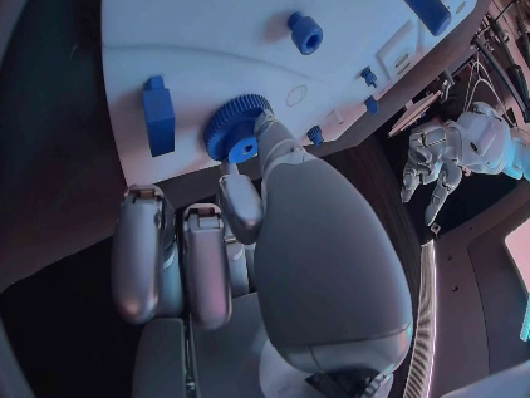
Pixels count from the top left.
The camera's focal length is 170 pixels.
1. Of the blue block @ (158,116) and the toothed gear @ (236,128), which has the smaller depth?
blue block
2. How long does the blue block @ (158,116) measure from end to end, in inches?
1.2
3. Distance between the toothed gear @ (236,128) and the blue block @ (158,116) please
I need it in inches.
2.6
